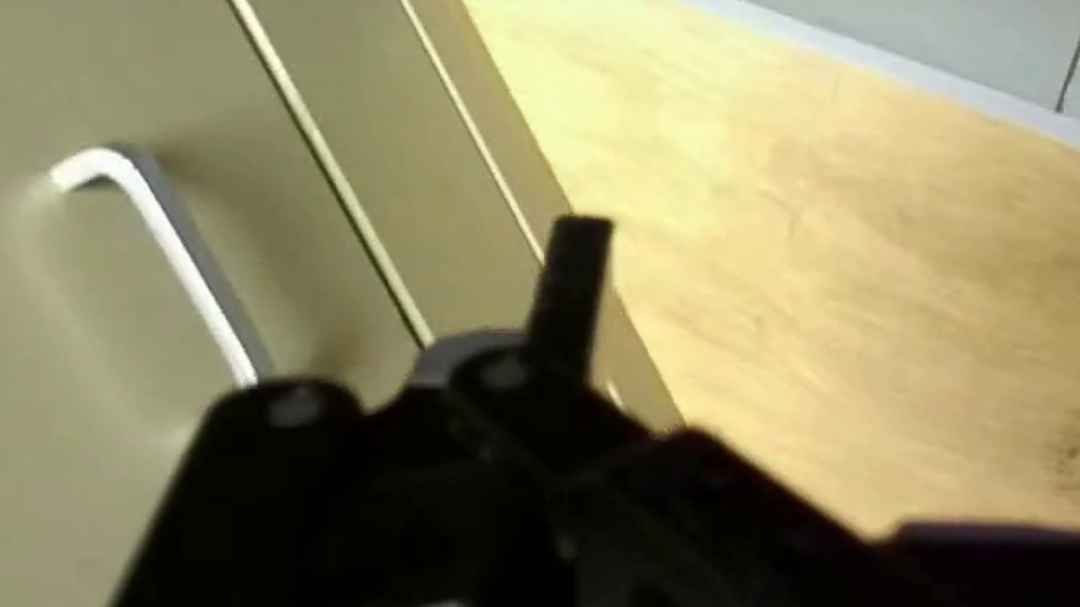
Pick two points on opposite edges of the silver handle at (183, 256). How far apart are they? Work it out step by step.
Real span ≈ 7.6 cm
Edges: (84, 149), (262, 342)
Span in pixels = sqrt((262 - 84)^2 + (342 - 149)^2) = 263 px
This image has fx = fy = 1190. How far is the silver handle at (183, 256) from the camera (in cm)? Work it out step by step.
Depth = focal length * real span / span in pixels = 1190 * 7.6 / 263 = 34.4 cm
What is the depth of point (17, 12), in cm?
36.2
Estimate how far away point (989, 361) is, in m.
0.50
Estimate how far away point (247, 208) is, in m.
0.41
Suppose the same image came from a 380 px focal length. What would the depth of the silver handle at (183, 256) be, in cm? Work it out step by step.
Depth = focal length * real span / span in pixels = 380 * 7.6 / 263 = 11.0 cm
